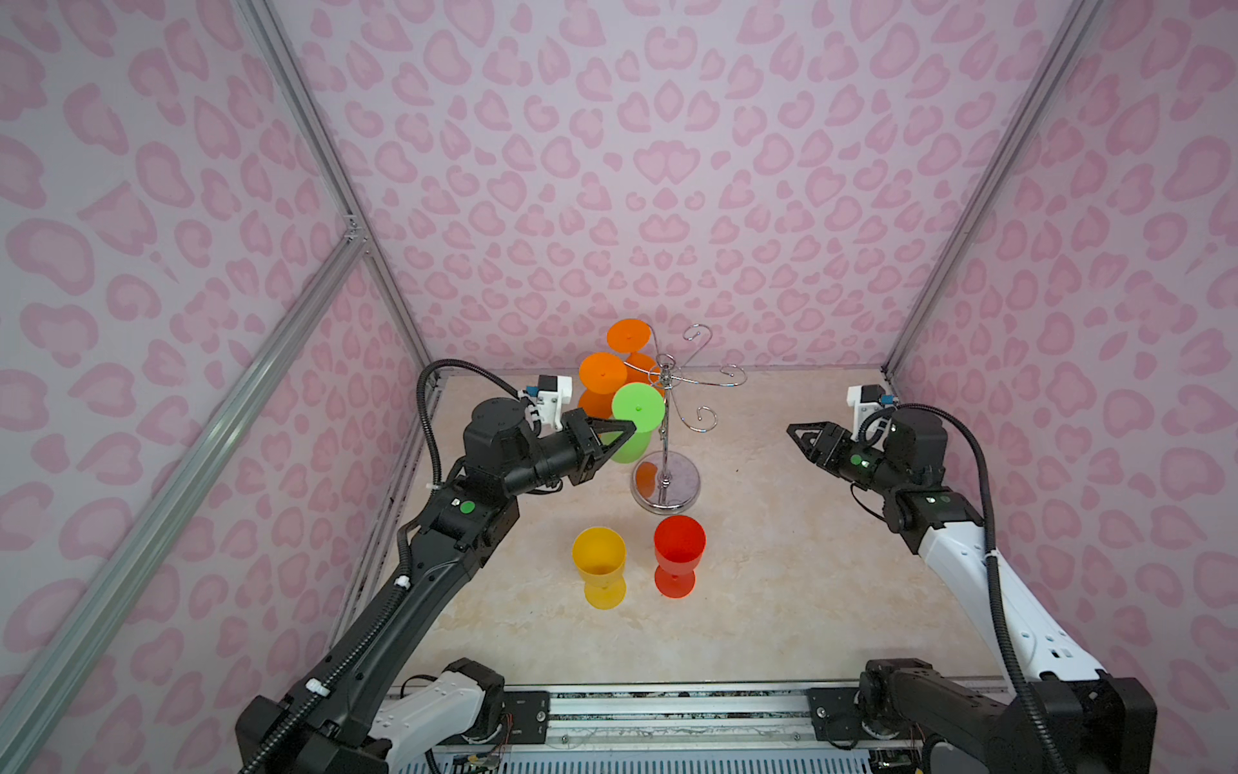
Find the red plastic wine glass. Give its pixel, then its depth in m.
(679, 542), 0.764 m
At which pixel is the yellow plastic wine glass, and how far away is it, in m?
(598, 552), 0.804 m
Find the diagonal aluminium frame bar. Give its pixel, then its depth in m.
(258, 384), 0.672 m
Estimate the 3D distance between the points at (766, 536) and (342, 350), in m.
0.90
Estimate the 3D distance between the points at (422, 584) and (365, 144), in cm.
79.2
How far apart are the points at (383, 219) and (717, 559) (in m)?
0.93
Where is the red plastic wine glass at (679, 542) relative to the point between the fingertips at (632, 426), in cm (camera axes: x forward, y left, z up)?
9.4, -7.4, -18.7
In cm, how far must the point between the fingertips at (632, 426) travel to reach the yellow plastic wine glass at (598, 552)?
25.9
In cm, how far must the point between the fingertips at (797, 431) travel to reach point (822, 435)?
7.1
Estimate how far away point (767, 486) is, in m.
1.02
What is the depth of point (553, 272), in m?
1.05
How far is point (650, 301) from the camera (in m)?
1.11
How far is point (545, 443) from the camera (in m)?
0.60
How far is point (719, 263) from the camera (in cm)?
104.3
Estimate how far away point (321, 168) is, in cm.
84.1
